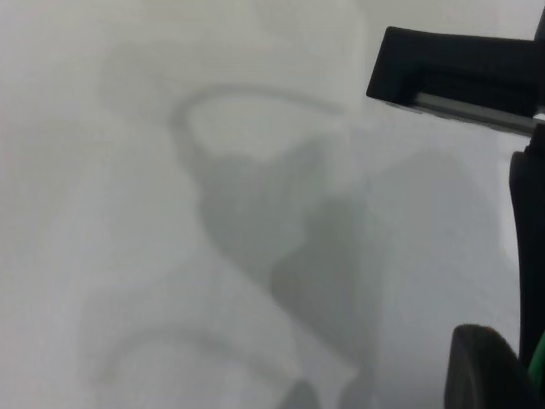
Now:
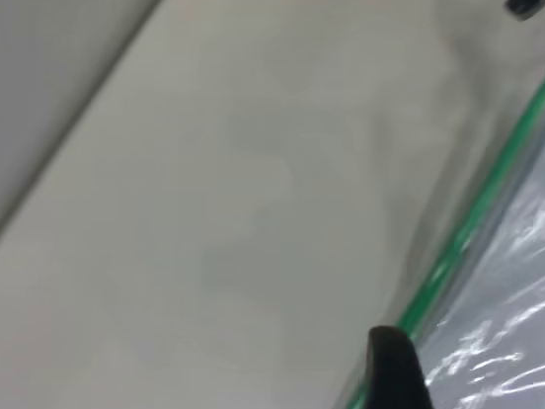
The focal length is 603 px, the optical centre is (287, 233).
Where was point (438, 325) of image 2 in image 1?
out of view
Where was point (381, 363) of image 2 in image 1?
on the gripper
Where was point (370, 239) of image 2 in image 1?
out of view
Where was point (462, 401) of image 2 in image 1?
out of view
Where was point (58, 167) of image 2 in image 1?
out of view
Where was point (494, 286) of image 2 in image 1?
out of view
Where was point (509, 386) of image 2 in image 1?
out of view
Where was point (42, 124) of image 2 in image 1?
out of view
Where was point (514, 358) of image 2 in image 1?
out of view
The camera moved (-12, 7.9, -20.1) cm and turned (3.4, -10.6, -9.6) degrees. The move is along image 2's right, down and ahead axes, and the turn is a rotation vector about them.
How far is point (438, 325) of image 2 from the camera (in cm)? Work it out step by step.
Match in image 1: out of view, so can't triangulate
Depth ≈ 34.1 cm
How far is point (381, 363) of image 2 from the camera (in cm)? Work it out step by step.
Match in image 1: it moves with the camera, so can't triangulate
Depth ≈ 11.0 cm
